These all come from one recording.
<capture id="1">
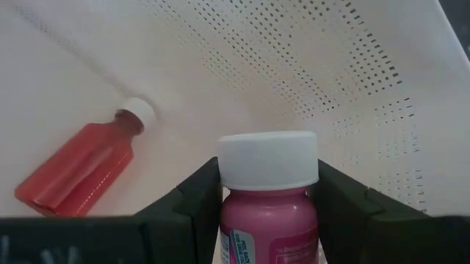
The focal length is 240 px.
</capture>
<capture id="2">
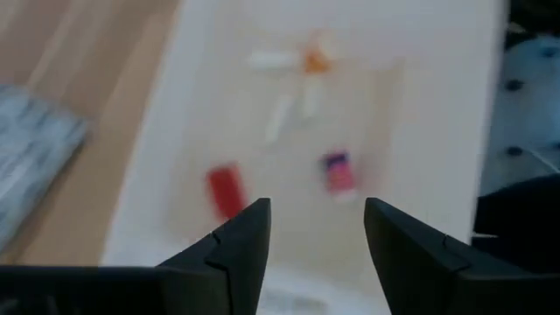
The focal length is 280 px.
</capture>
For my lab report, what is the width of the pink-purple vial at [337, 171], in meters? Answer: around 0.049 m
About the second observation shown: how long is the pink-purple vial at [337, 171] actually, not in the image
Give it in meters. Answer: around 0.084 m
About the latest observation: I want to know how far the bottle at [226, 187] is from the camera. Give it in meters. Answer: around 0.409 m
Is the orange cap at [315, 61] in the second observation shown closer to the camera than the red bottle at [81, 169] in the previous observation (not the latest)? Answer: nope
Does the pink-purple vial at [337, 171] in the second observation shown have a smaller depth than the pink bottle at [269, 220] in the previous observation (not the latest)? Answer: nope
